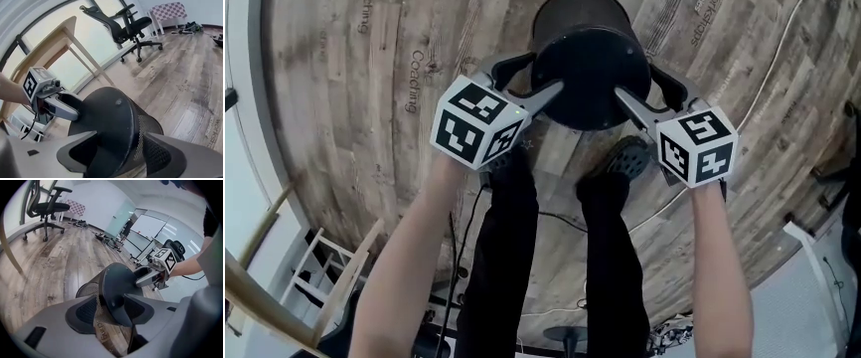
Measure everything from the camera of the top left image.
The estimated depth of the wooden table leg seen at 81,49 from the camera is 630 millimetres.
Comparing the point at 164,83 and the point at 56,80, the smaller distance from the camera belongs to the point at 56,80.
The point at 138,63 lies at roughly 856 millimetres from the camera.
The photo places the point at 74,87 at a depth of 1434 millimetres.
